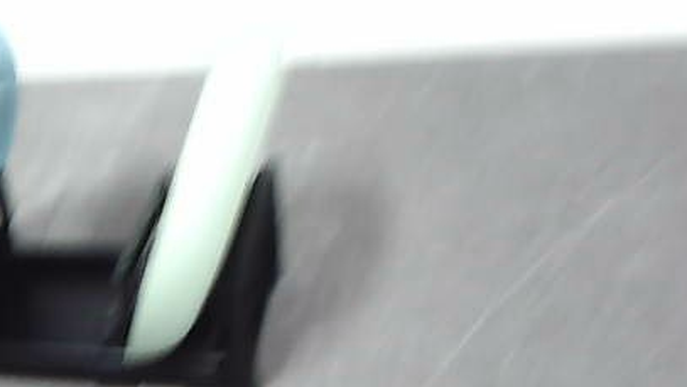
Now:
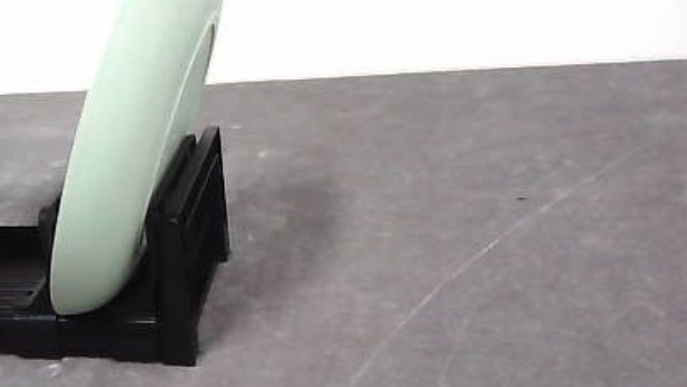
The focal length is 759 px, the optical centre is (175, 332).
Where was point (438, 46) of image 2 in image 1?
[485, 22]
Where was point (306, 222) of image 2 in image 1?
[356, 235]
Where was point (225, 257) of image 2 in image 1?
[281, 275]
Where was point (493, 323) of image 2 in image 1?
[538, 356]
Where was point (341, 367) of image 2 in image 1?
out of view
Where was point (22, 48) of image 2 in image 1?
[64, 25]
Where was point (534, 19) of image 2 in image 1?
out of view
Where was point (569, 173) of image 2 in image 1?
[615, 179]
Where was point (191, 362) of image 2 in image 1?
out of view
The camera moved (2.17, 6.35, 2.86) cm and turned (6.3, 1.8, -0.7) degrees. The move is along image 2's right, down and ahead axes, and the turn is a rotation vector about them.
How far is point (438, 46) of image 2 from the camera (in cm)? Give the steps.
Match in image 1: (485, 22)
Lens distortion: small
With the camera's turn undone = (485, 22) rotated by (-6.3, -1.8, 0.7) degrees = (450, 122)
Shift in y = 122 - 46 = 76 px
Pixels from centre = 122 - 332 = -210 px
Depth = (focal length * move down - pixels from centre * move ahead) / shift = (759 * 6.35 - (-210) * 2.86) / 76 = (4819.65 - (-600.6)) / 76 = 5420.25 / 76 = 71.3 cm
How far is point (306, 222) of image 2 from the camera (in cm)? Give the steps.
Match in image 1: (356, 235)
Lens distortion: small
With the camera's turn undone = (356, 235) rotated by (-6.3, -1.8, 0.7) degrees = (330, 321)
Shift in y = 321 - 222 = 99 px
Pixels from centre = 321 - 332 = -11 px
Depth = (focal length * move down - pixels from centre * move ahead) / shift = (759 * 6.35 - (-11) * 2.86) / 99 = (4819.65 - (-31.46)) / 99 = 4851.11 / 99 = 49.0 cm
